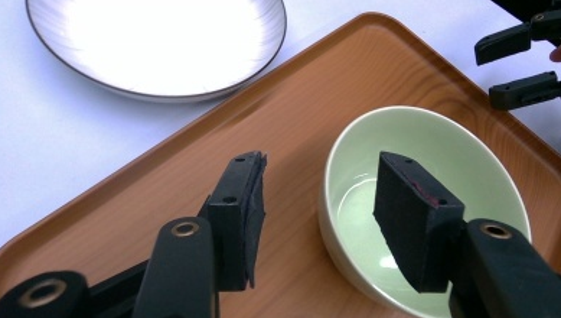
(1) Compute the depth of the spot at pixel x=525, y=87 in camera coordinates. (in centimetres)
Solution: 21.7 centimetres.
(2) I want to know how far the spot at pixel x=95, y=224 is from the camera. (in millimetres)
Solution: 187 millimetres.
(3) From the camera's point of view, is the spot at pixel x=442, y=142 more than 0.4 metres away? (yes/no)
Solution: No.
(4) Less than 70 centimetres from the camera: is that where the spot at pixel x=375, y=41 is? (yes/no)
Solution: Yes.
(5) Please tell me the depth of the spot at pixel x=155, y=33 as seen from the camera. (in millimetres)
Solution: 256 millimetres.
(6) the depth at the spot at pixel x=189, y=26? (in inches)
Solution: 10.5 inches.
